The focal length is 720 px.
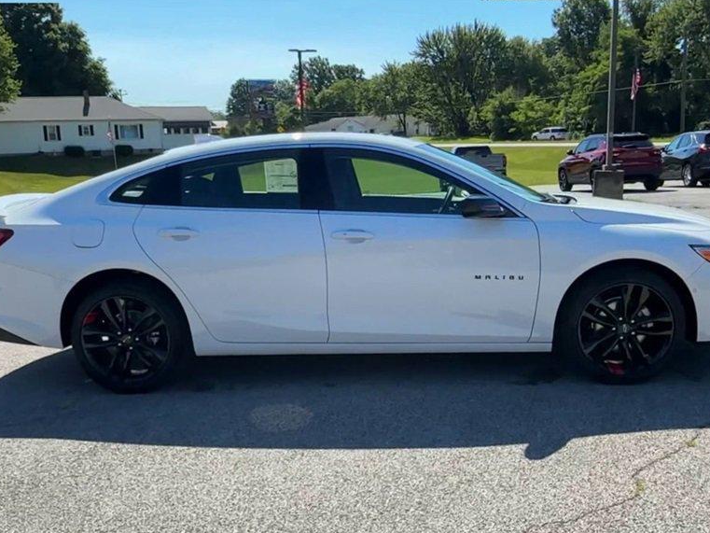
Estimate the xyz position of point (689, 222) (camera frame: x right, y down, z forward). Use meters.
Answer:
(2.19, -0.29, 4.71)

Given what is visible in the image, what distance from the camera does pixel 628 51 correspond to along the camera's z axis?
70.3 meters

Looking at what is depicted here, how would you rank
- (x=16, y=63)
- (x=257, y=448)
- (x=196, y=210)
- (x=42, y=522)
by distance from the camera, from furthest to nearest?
(x=16, y=63) → (x=196, y=210) → (x=257, y=448) → (x=42, y=522)

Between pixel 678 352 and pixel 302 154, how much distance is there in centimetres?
312

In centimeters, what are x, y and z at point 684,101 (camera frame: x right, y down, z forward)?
(2693, -1350, 5872)

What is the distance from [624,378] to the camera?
182 inches

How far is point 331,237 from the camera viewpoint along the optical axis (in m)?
4.58

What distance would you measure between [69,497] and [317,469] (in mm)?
1189

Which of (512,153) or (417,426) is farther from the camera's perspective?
(512,153)

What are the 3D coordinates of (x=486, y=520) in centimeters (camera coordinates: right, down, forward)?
(57, 110, 312)

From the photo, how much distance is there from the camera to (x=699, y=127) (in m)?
62.1

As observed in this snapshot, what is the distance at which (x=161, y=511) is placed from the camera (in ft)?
10.8

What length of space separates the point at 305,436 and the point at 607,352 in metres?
2.01

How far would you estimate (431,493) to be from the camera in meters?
3.37

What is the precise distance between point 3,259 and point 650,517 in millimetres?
4115

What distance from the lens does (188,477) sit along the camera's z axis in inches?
143

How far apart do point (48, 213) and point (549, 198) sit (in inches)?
133

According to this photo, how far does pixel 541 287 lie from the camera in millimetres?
4545

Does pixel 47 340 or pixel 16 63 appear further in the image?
pixel 16 63

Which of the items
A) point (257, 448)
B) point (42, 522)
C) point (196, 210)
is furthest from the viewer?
point (196, 210)

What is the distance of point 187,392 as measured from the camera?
190 inches

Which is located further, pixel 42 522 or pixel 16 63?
pixel 16 63

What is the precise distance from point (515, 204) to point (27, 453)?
3210 mm
